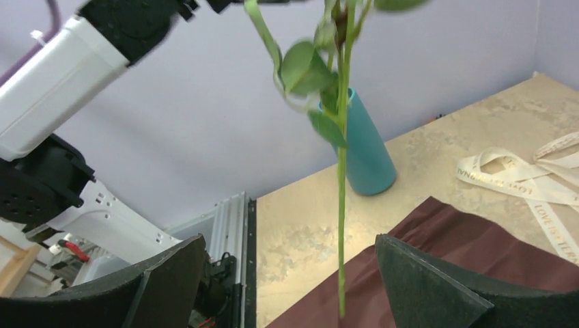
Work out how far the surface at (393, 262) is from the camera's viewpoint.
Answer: I'd say 0.121 m.
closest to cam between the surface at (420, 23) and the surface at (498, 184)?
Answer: The closer one is the surface at (498, 184).
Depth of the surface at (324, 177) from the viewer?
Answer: Its depth is about 0.711 m.
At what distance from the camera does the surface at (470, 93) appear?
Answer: Estimated at 0.674 m.
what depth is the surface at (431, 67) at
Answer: Somewhere near 0.626 m.
